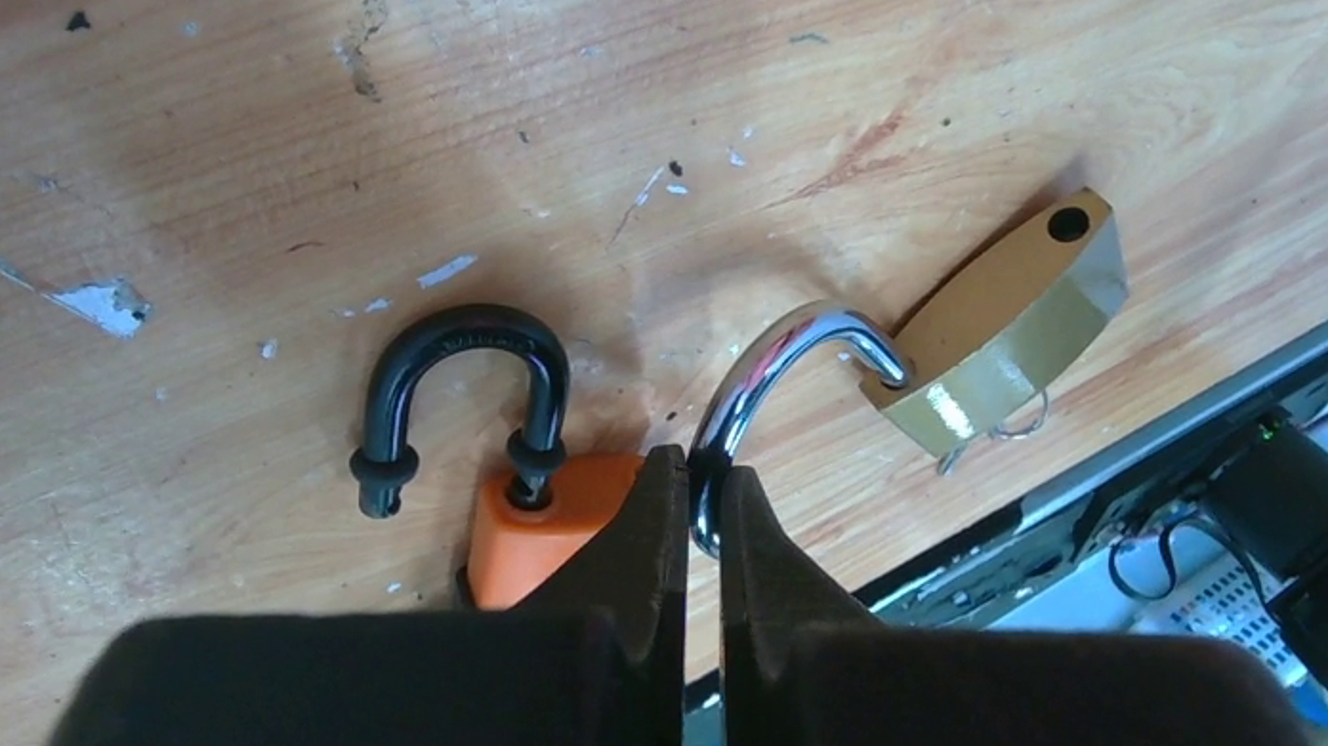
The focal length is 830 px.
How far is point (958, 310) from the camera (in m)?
0.18
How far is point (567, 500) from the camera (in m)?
0.15
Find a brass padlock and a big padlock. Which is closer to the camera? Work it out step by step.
Brass padlock: at (1017, 313), depth ≈ 17.7 cm
Big padlock: at (544, 508), depth ≈ 15.2 cm
Comparison: 15.2 < 17.7
Answer: big padlock
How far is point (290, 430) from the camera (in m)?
0.13
